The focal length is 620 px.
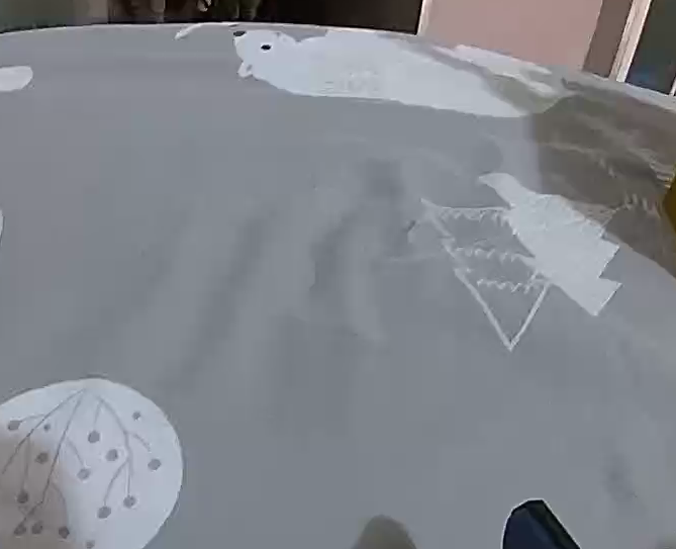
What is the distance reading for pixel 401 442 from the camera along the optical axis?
0.511 ft

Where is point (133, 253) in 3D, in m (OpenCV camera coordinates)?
(-0.064, -0.007, 0.190)

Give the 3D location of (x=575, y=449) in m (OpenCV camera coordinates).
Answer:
(0.068, 0.047, 0.162)

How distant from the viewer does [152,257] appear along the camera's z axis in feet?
0.624

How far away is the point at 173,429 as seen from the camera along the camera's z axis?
0.148 meters

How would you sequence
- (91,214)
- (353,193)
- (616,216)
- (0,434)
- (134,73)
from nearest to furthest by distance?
(0,434) < (91,214) < (353,193) < (616,216) < (134,73)

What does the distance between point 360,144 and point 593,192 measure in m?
0.105

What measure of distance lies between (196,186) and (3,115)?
0.106 metres

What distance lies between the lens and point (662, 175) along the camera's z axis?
11.14 inches

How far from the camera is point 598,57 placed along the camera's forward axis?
1338mm

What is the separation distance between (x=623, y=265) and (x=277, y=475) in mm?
159

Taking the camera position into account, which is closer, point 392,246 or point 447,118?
point 392,246

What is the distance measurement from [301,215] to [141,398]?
0.088 m

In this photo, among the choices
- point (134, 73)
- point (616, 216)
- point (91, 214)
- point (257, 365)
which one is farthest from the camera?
point (134, 73)

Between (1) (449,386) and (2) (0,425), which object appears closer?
(2) (0,425)

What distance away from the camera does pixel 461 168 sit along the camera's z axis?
0.820 ft

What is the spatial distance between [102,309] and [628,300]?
17.8cm

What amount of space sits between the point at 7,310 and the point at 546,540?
0.155m

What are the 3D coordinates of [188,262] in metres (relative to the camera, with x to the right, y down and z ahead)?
(-0.046, -0.004, 0.191)

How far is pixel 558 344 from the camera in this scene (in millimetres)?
188

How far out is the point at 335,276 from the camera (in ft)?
0.637

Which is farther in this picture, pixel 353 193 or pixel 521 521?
pixel 353 193

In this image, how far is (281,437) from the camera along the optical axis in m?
0.151
